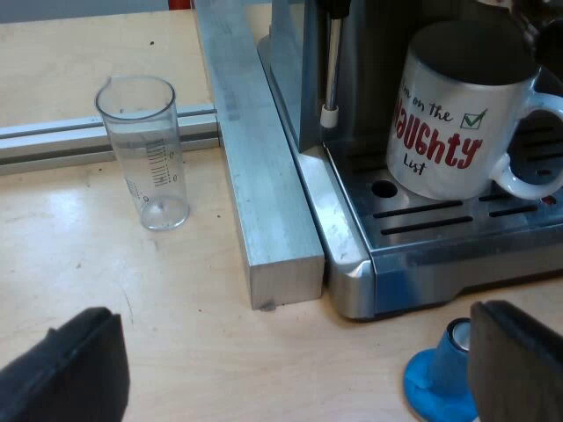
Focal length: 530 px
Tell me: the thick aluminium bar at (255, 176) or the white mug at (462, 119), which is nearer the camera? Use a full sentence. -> In this photo, of the thick aluminium bar at (255, 176) and the white mug at (462, 119), the one closer to the camera is the white mug.
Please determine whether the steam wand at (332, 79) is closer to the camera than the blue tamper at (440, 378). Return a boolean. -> False
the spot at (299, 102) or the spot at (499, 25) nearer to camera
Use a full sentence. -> Between the spot at (299, 102) and the spot at (499, 25), the one more in the foreground is the spot at (499, 25).
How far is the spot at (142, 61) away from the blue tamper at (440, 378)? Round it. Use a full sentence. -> In the real scene, the spot at (142, 61) and the blue tamper at (440, 378) are separated by 46 cm, point to point.
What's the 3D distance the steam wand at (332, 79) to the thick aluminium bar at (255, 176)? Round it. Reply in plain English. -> Straight-line distance, the steam wand at (332, 79) to the thick aluminium bar at (255, 176): 9 cm.
